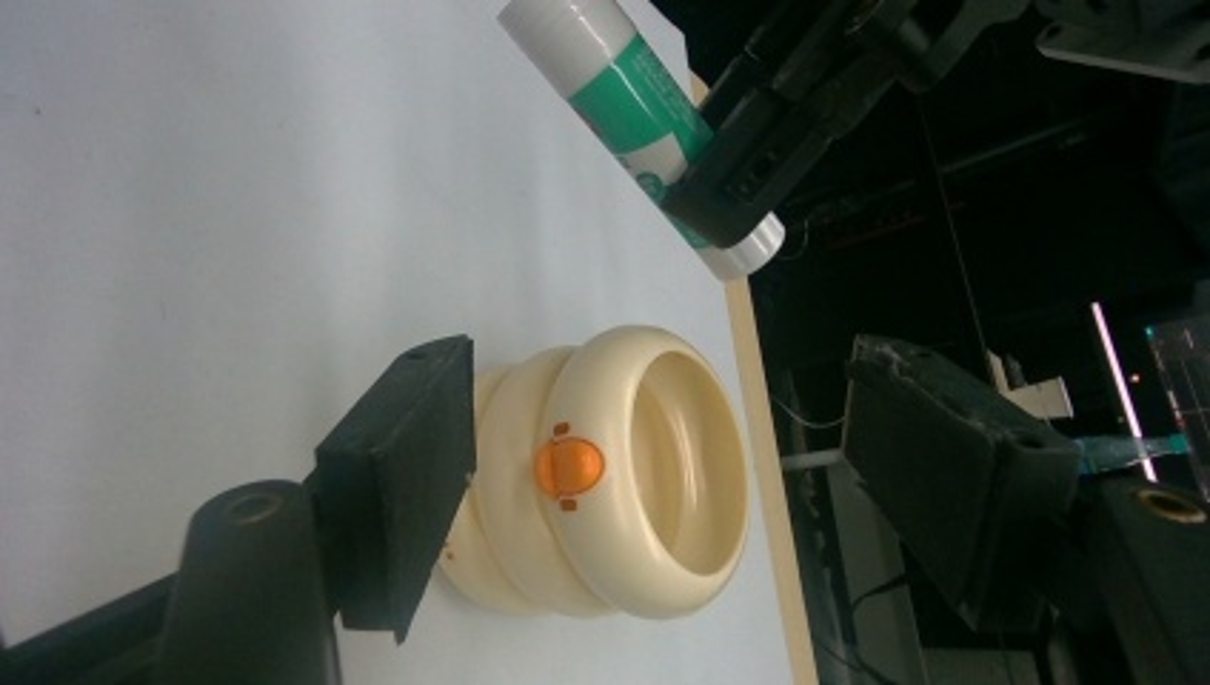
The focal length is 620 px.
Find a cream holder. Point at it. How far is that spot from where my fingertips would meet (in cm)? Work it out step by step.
Where the fingertips would meet: pixel (653, 377), depth ≈ 11.2 cm
Cream holder: pixel (597, 532), depth ≈ 18.1 cm
Forward = object depth - fingertip depth = 18.1 - 11.2 = 6.9 cm
Right of the fingertips ≈ -1.1 cm
Down from the fingertips ≈ 4.9 cm
Straight-line distance = √(forward² + right² + down²) = √(6.9² + (-1.1)² + 4.9²) = 8.5 cm
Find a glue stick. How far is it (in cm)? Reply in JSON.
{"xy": [577, 35], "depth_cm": 14.5}
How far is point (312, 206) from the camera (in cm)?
23.4
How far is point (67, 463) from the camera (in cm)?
16.0
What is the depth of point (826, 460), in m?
1.473
